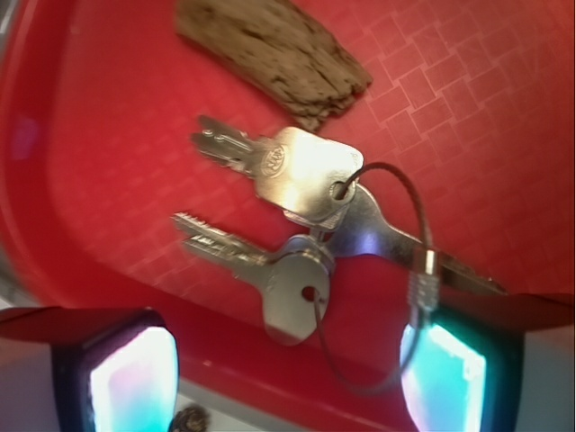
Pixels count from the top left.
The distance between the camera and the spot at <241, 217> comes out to 3.8 inches.
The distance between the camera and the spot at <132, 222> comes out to 4.1 inches.
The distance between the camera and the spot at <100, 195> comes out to 4.2 inches.
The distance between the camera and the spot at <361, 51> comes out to 3.1 inches.
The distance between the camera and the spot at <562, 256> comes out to 3.0 inches.
